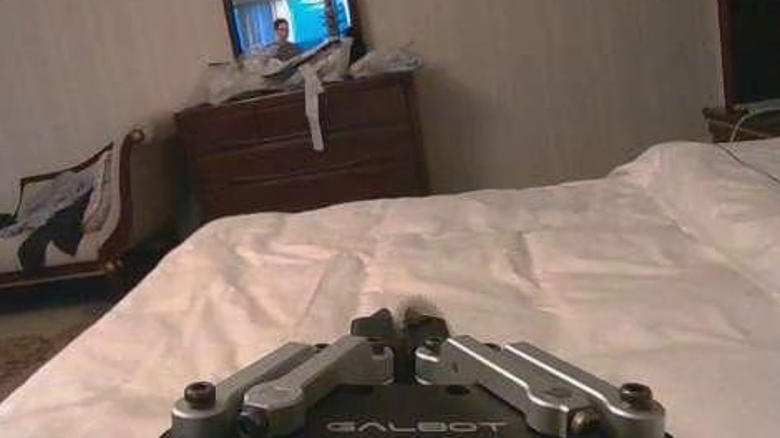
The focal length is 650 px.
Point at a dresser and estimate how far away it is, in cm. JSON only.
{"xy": [254, 161], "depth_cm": 319.3}
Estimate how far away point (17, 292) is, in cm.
369.6
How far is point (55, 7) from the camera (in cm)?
365.0
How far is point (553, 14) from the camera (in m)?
3.411
